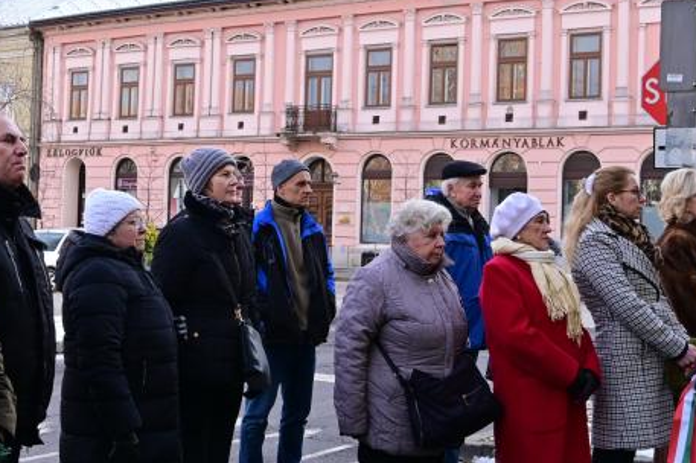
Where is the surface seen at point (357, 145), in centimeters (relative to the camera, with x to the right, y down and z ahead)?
(34, -329, 4268)

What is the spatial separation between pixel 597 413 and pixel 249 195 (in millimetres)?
37471

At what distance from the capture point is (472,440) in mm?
9437

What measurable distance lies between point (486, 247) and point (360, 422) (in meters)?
2.97

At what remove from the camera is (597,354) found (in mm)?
6233

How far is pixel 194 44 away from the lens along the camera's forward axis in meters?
45.6

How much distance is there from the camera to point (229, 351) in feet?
18.8

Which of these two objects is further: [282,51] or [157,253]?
[282,51]

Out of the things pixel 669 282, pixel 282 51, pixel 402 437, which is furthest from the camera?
pixel 282 51

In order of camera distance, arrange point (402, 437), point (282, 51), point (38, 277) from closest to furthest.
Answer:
point (38, 277) → point (402, 437) → point (282, 51)

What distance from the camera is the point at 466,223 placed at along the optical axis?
793 centimetres

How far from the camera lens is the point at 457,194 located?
8002mm

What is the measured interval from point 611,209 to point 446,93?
3499 centimetres

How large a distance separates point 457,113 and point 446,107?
502mm

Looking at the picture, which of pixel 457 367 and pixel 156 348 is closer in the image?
pixel 156 348

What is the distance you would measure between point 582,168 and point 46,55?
24834 mm

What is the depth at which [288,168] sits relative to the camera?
7.46m

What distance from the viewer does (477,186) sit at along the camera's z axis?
8053mm

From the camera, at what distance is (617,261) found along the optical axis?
20.3 ft

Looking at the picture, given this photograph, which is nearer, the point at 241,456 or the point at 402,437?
the point at 402,437

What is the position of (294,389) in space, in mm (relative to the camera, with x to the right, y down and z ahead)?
(-365, 1074, 7609)

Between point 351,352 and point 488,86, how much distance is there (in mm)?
35122

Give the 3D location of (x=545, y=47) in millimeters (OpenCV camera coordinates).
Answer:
(6759, -6301, 38871)
